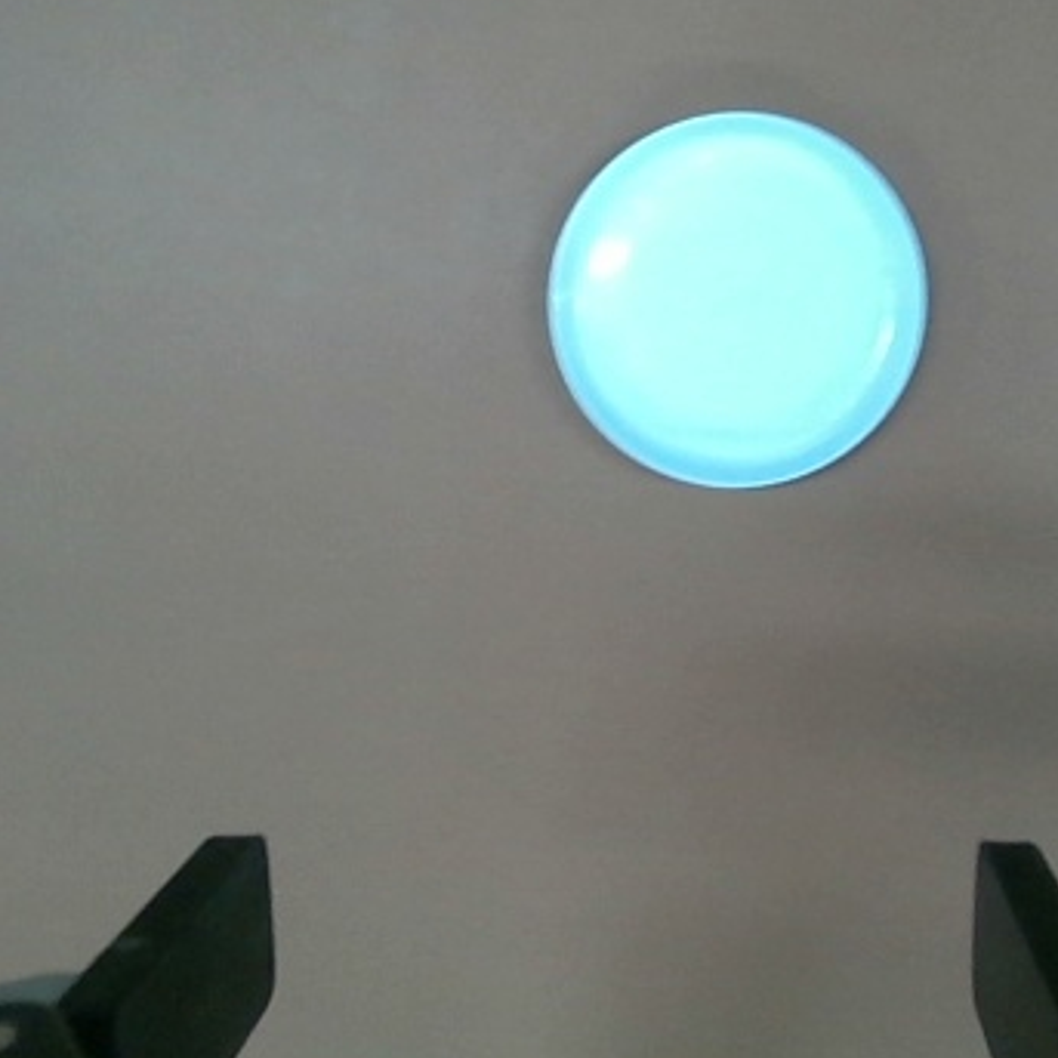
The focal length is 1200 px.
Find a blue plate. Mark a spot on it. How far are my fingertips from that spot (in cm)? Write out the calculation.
Where the fingertips would meet: at (622, 909), depth: about 16.4 cm
Blue plate: at (738, 276), depth: about 60.8 cm
Forward = object depth - fingertip depth = 60.8 - 16.4 = 44.4 cm
Right of the fingertips: about 3.1 cm
Down from the fingertips: about -15.4 cm
Straight-line distance = sqrt(forward^2 + right^2 + down^2) = sqrt(44.4^2 + 3.1^2 + (-15.4)^2) = 47.1 cm
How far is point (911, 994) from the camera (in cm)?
65.2
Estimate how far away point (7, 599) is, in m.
0.63
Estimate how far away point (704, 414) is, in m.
0.61
